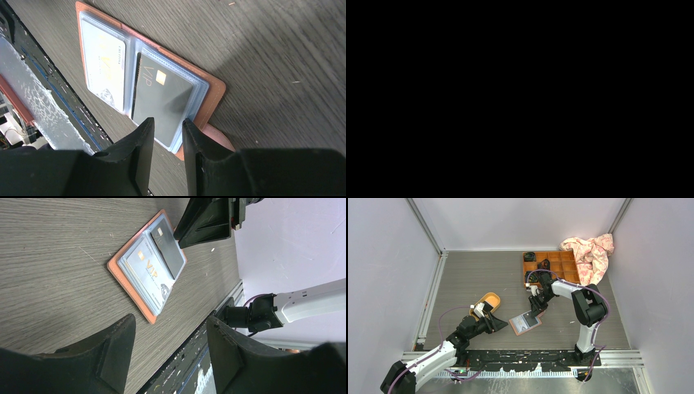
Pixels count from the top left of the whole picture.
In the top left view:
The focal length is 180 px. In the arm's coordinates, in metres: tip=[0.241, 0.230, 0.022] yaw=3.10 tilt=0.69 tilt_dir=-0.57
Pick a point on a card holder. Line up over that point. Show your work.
Card holder: pixel (216, 86)
Where the gripper would land: (171, 117)
Offset right in the image ~ 0.034 m
Offset up in the image ~ 0.038 m
Image right, in the arm's axes = (cos(yaw), sin(yaw)) = (cos(3.10), sin(3.10)) = (-0.999, 0.042)
Image up, in the arm's axes = (-sin(yaw), cos(yaw)) = (-0.042, -0.999)
Move = offset right * image right + offset up * image up = 0.034 * (-0.999, 0.042) + 0.038 * (-0.042, -0.999) = (-0.036, -0.037) m
New position = tip + move = (0.241, 0.230) + (-0.036, -0.037) = (0.205, 0.193) m
Distance to move = sqrt((-0.036)**2 + (-0.037)**2) = 0.052 m
Lined up before the move (within 0.02 m)? 0.052 >= 0.02, so no
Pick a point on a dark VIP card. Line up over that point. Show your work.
Dark VIP card: pixel (163, 94)
Where the gripper would land: (171, 117)
Offset right in the image ~ -0.008 m
Offset up in the image ~ 0.021 m
Image right, in the arm's axes = (cos(yaw), sin(yaw)) = (cos(3.10), sin(3.10)) = (-0.999, 0.042)
Image up, in the arm's axes = (-sin(yaw), cos(yaw)) = (-0.042, -0.999)
Move = offset right * image right + offset up * image up = -0.008 * (-0.999, 0.042) + 0.021 * (-0.042, -0.999) = (0.007, -0.021) m
New position = tip + move = (0.241, 0.230) + (0.007, -0.021) = (0.248, 0.209) m
Distance to move = sqrt(0.007**2 + (-0.021)**2) = 0.022 m
Lined up before the move (within 0.02 m)? 0.022 >= 0.02, so no
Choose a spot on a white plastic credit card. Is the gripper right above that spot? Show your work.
White plastic credit card: pixel (104, 66)
Where the gripper would land: (171, 117)
Offset right in the image ~ -0.077 m
Offset up in the image ~ 0.032 m
Image right, in the arm's axes = (cos(yaw), sin(yaw)) = (cos(3.10), sin(3.10)) = (-0.999, 0.042)
Image up, in the arm's axes = (-sin(yaw), cos(yaw)) = (-0.042, -0.999)
Move = offset right * image right + offset up * image up = -0.077 * (-0.999, 0.042) + 0.032 * (-0.042, -0.999) = (0.076, -0.035) m
New position = tip + move = (0.241, 0.230) + (0.076, -0.035) = (0.317, 0.195) m
Distance to move = sqrt(0.076**2 + (-0.035)**2) = 0.084 m
Lined up (within 0.02 m)? 0.084 >= 0.02, so no
